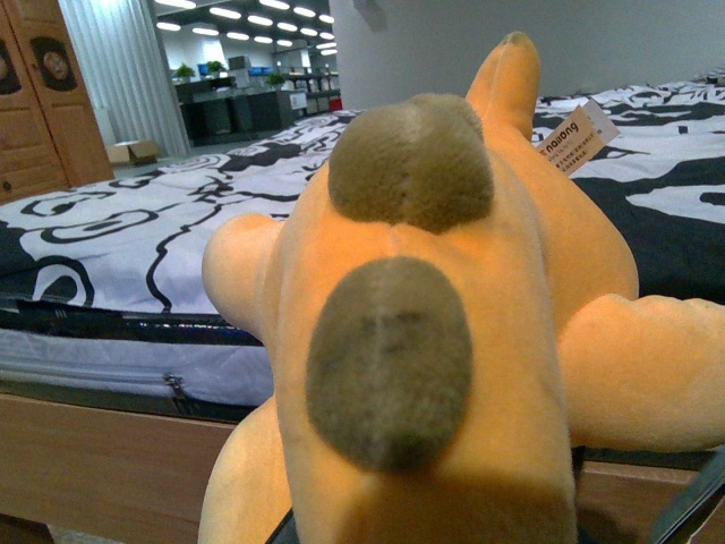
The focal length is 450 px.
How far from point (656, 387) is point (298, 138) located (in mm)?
982

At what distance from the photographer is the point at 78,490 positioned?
1.362ft

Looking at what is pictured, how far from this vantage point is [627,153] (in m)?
0.486

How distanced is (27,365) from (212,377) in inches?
7.17

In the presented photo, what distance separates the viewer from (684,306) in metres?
0.120

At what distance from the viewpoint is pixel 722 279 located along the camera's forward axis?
21.3 centimetres

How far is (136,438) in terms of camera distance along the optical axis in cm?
36.7

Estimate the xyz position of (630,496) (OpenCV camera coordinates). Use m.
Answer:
(0.138, 0.113, 0.230)

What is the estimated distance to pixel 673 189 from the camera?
0.345m

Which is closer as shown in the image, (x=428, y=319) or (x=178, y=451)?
(x=428, y=319)

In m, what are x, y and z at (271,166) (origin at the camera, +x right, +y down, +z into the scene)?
(-0.148, -0.181, 0.732)

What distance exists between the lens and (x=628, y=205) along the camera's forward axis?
32.4 cm

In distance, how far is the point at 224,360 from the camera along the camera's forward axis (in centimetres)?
31.6

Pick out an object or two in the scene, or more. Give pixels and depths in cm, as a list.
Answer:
- plush toy (453, 341): 5.0 cm

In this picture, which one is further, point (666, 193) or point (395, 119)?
point (666, 193)

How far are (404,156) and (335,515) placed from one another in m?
0.044

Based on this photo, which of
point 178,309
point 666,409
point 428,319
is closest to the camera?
point 428,319

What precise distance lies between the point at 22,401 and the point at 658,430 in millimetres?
475
